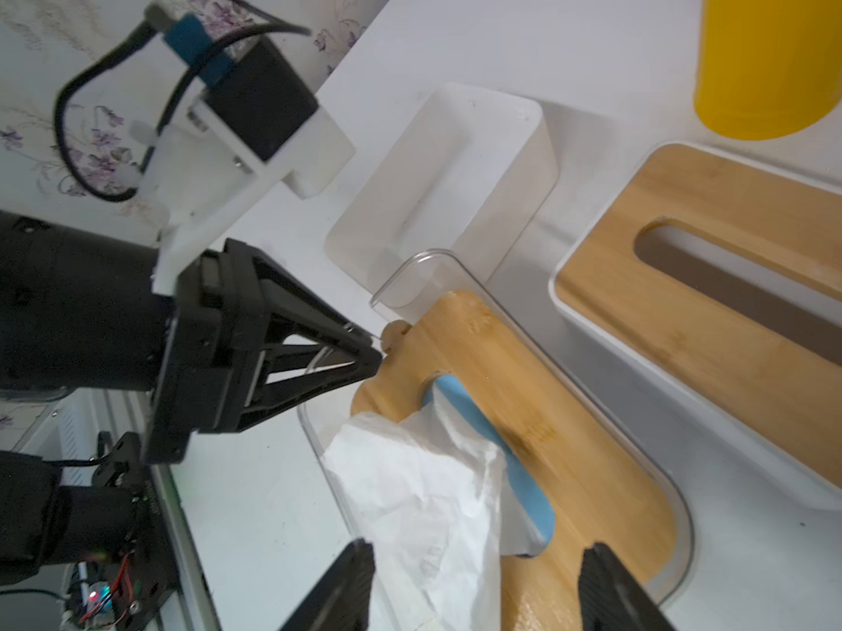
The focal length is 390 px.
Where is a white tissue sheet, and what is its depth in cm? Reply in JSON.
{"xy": [421, 472], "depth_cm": 17.3}
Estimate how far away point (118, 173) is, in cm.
50.0
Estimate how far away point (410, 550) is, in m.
0.170
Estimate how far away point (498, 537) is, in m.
0.158
